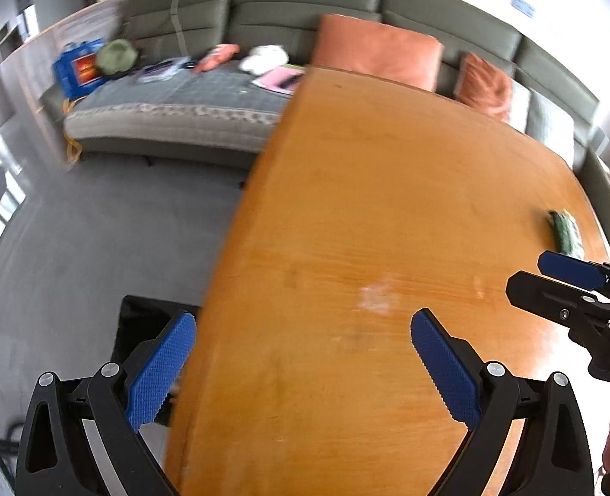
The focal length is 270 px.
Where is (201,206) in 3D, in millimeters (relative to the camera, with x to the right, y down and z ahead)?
(-456, -181, 1111)

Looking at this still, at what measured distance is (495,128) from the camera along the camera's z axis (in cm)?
44.1

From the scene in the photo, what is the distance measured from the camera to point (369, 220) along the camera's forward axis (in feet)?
0.901

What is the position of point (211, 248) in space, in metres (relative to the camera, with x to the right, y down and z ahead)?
(-0.371, 0.004, 1.012)

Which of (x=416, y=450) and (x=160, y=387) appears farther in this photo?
(x=416, y=450)

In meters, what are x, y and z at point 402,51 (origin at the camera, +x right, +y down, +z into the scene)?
(0.412, -0.827, 0.848)

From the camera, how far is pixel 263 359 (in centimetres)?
19.7

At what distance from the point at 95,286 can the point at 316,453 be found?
1149 mm

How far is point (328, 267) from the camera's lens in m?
0.243

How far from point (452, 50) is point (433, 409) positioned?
1392 mm

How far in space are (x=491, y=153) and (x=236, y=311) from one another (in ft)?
1.608

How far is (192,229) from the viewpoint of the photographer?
3.447ft

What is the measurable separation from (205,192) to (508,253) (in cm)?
116.9

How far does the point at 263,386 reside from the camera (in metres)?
0.185

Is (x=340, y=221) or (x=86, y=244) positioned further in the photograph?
(x=86, y=244)

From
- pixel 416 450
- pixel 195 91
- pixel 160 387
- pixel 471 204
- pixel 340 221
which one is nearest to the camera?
pixel 160 387

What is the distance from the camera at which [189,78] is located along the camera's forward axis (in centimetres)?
93.5

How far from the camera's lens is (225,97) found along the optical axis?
2.754 feet

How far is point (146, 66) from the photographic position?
1.021m

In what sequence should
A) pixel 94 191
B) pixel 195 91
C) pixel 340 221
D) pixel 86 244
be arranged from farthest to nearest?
pixel 94 191 → pixel 86 244 → pixel 195 91 → pixel 340 221

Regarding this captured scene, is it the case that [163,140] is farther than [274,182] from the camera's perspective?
Yes

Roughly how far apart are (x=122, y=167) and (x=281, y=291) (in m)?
1.501

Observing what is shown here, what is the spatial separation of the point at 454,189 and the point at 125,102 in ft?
4.094
